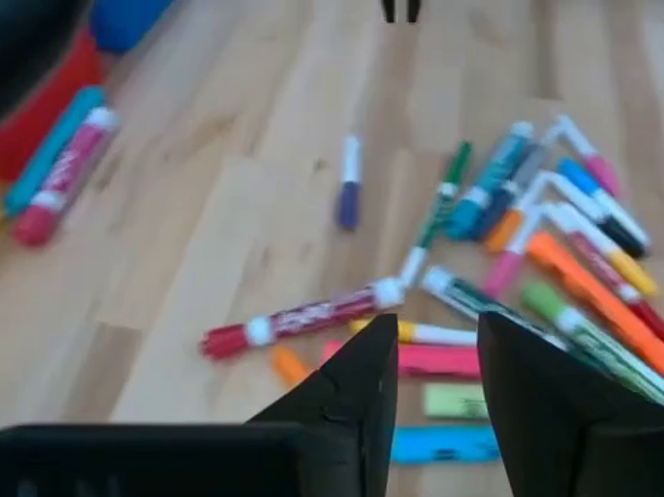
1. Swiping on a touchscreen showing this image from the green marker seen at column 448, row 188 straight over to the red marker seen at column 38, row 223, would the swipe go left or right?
Left.
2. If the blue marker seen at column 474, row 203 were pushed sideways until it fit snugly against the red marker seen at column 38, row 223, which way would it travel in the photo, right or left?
Left.
